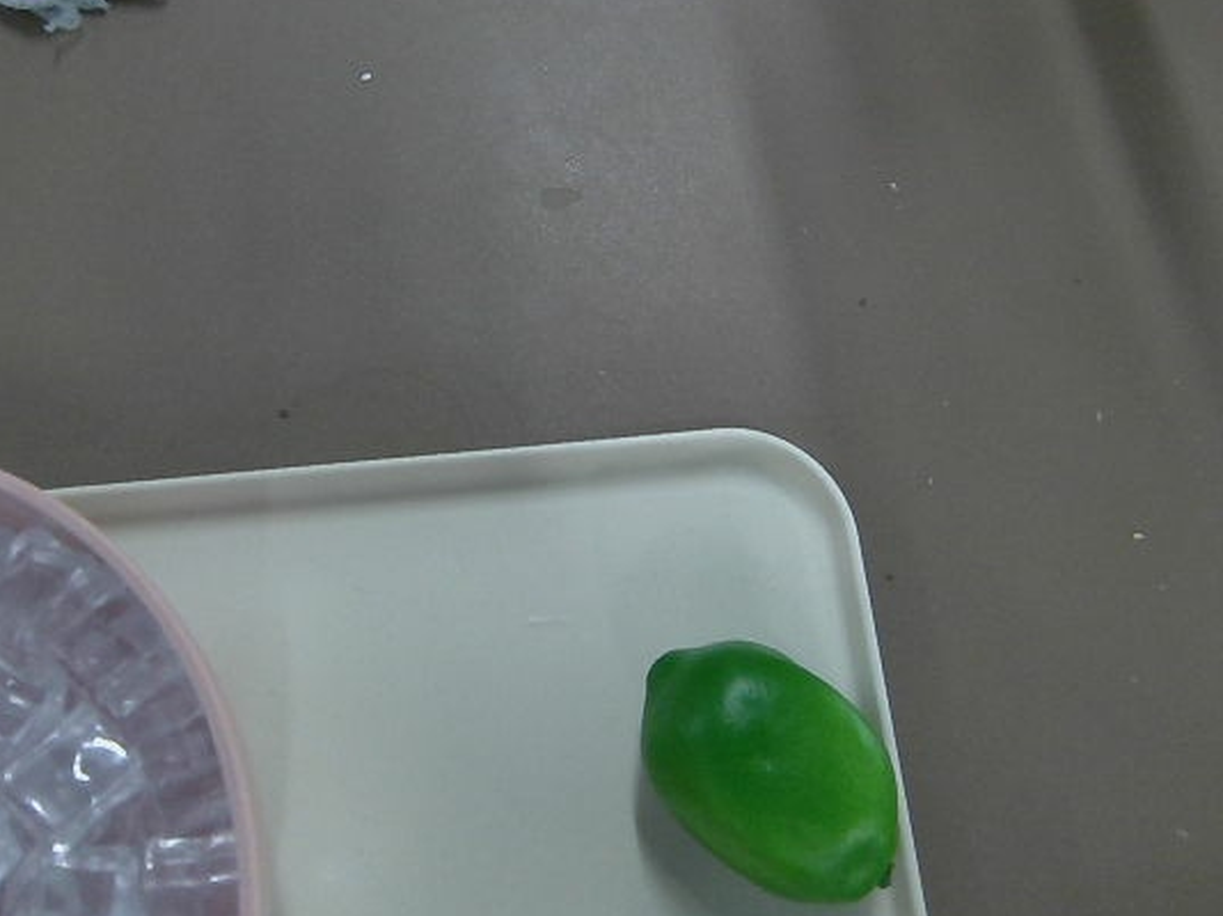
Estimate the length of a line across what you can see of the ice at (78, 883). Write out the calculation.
Real size ≈ 2.7 cm
Opposite edges: (10, 883), (138, 883)
Size in pixels = 138 − 10 = 128 px
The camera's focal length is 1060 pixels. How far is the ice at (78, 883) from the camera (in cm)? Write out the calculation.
Distance from the camera = focal length × real size / size in pixels = 1060 × 2.7 / 128 = 22.4 cm
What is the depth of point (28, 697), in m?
0.24
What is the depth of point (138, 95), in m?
0.37
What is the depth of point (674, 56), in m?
0.37
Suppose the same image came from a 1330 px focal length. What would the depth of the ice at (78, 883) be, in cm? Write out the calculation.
Distance from the camera = focal length × real size / size in pixels = 1330 × 2.7 / 128 = 28.1 cm
